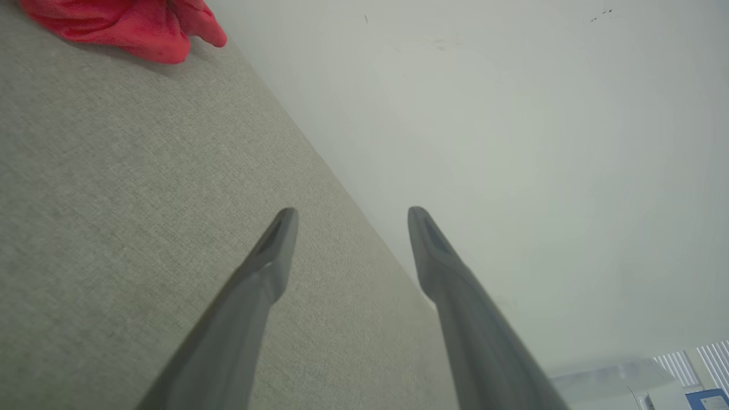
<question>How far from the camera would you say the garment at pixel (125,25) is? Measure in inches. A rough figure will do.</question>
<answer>7 inches</answer>
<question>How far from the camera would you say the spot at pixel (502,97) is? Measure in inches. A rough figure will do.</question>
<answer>21 inches</answer>
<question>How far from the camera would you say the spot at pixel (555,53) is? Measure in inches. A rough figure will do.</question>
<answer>20 inches</answer>
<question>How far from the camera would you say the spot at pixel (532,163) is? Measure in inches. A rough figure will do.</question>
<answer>24 inches</answer>
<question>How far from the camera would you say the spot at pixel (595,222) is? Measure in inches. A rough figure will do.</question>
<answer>26 inches</answer>
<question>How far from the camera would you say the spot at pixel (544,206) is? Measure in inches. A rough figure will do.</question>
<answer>26 inches</answer>
